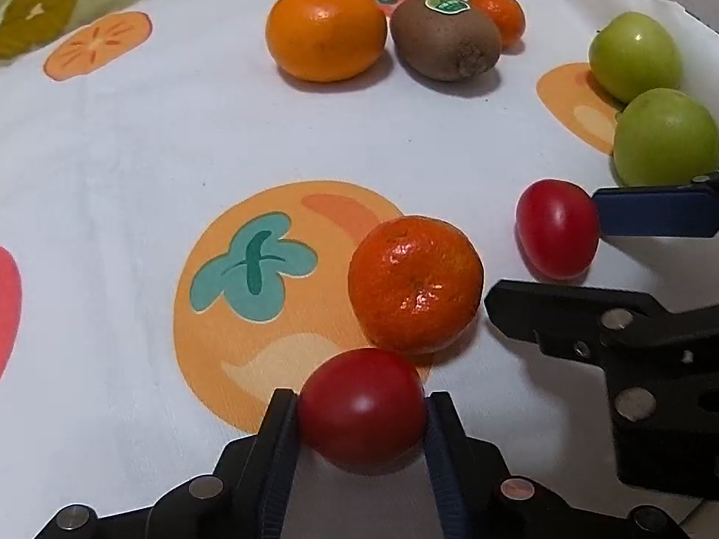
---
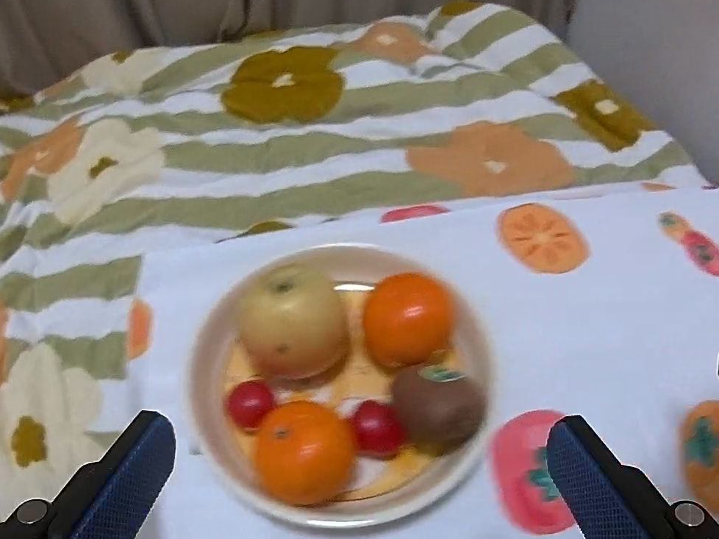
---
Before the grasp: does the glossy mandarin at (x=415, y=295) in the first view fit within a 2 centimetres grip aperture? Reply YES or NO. NO
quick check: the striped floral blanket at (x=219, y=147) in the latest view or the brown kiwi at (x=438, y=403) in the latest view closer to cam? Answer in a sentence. The striped floral blanket at (x=219, y=147) in the latest view and the brown kiwi at (x=438, y=403) in the latest view differ in depth, and the closer of them is the brown kiwi.
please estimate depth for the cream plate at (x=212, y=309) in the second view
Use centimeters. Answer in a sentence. The distance from the camera to the cream plate at (x=212, y=309) in the second view comes out to 29.8 centimetres.
